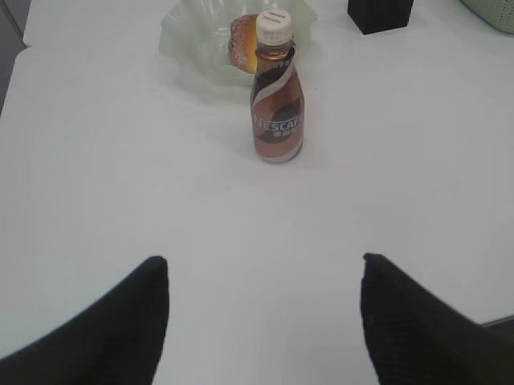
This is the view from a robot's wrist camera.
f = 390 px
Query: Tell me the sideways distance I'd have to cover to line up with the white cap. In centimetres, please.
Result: Right: 1.0 centimeters
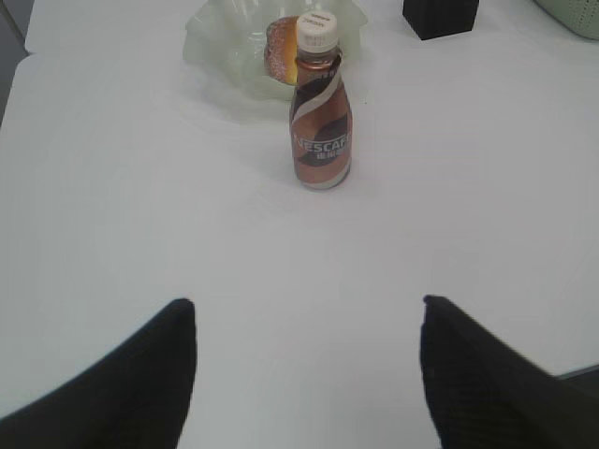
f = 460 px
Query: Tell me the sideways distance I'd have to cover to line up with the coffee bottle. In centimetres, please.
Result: Right: 1.4 centimeters
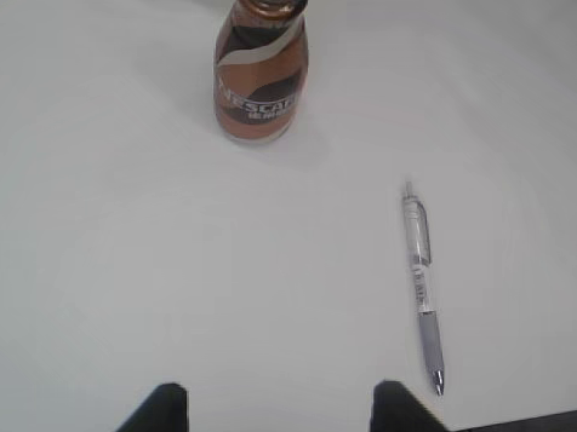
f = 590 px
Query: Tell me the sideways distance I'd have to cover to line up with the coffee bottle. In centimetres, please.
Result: Left: 0.8 centimeters
